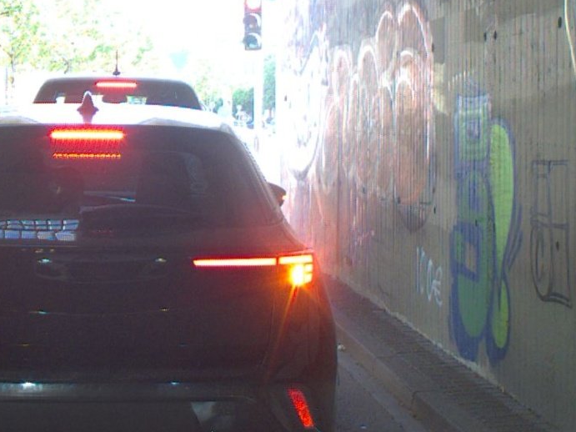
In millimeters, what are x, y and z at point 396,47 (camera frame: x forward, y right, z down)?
(10026, 797, -1192)

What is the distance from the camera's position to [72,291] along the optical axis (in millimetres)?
4236

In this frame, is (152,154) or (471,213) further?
(471,213)

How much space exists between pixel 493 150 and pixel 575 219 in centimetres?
131

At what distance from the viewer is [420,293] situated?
9.40 meters

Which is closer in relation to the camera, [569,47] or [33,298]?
[33,298]

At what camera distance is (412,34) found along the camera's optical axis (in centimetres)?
948

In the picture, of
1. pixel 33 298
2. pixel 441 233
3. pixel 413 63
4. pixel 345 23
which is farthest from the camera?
pixel 345 23

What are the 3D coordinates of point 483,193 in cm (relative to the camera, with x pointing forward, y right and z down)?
(785, 111, -13)

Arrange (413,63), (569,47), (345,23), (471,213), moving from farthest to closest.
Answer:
(345,23), (413,63), (471,213), (569,47)

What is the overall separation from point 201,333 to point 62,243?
1.71 ft

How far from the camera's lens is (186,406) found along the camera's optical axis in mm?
4256

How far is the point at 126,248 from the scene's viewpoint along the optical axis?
14.0 feet

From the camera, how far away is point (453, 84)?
8.47 metres

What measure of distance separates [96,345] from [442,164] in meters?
4.85

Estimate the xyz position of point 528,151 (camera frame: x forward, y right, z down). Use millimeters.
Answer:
(7067, 1225, -319)

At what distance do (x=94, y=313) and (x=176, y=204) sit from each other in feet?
1.39

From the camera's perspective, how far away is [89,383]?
164 inches

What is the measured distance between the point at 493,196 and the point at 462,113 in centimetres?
81

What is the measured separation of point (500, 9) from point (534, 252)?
1326 millimetres

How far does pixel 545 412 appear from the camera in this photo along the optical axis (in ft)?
22.2

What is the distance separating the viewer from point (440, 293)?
884 cm
